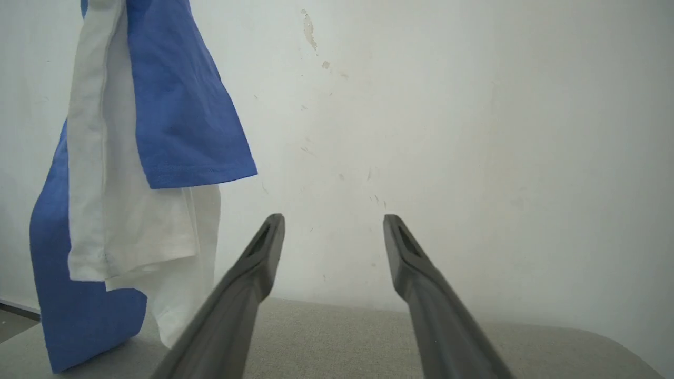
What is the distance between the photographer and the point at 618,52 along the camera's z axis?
1.310 ft

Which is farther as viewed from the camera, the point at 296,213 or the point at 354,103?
the point at 296,213

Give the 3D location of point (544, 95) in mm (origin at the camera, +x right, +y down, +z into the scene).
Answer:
(367, -163, 443)

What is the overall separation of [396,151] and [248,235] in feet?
1.400

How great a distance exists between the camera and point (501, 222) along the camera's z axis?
502 mm

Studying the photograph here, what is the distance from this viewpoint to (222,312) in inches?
2.70

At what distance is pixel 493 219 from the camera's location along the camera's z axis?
505mm

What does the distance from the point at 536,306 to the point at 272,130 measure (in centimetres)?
67.2

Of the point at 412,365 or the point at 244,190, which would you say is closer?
the point at 412,365

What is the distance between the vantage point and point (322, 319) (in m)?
0.451

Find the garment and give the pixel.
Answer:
[137,158]

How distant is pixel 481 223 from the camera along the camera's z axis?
1.680ft

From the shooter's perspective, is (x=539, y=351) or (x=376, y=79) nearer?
(x=539, y=351)

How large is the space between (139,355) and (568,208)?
73.5 centimetres

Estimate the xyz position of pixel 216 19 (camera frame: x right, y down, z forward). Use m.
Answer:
(-0.271, -0.388, 0.584)

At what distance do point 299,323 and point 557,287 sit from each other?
0.502 metres

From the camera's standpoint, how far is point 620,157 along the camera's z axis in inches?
16.83

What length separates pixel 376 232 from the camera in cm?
57.6
